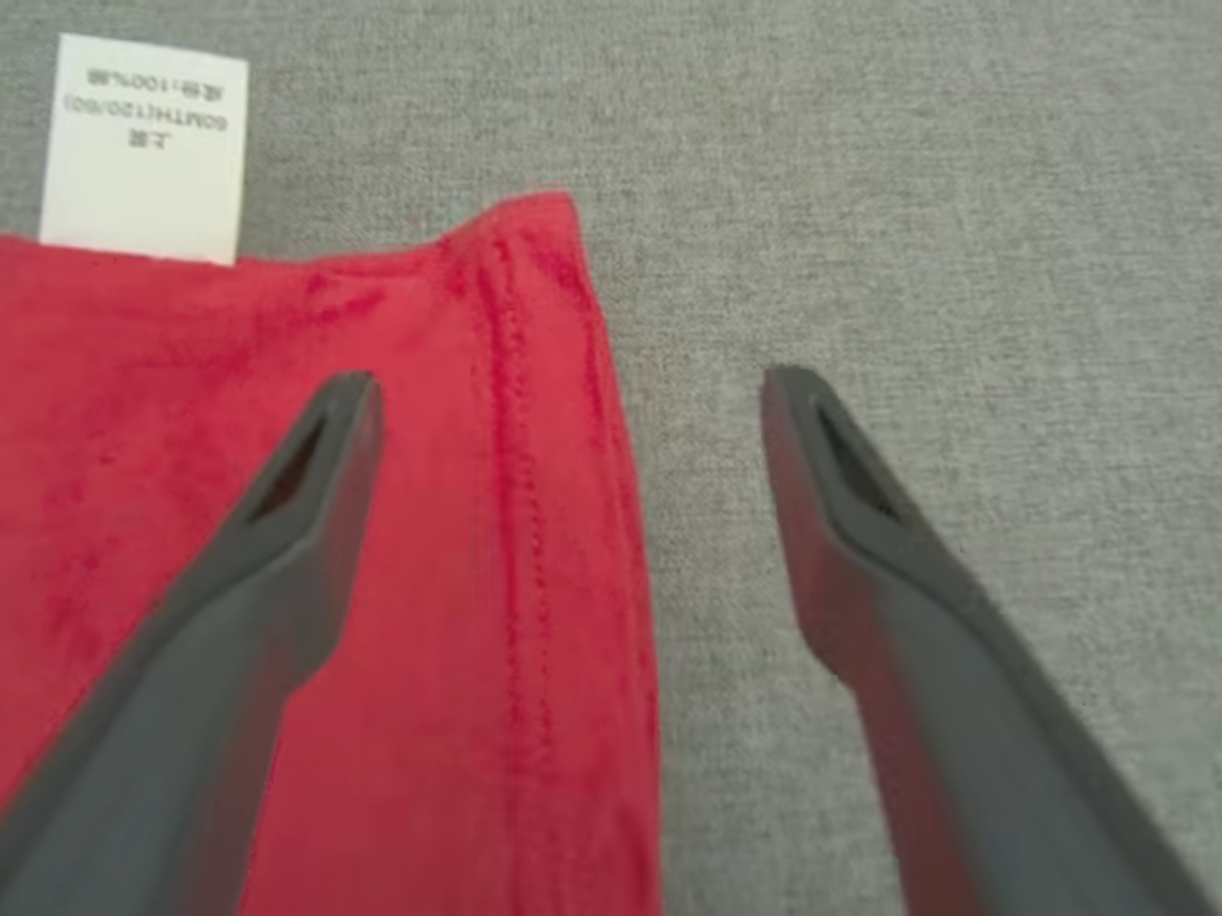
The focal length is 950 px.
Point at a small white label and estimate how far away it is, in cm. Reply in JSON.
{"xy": [153, 100], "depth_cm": 13.2}
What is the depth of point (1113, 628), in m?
0.138
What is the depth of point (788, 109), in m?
0.179
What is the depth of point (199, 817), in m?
0.064
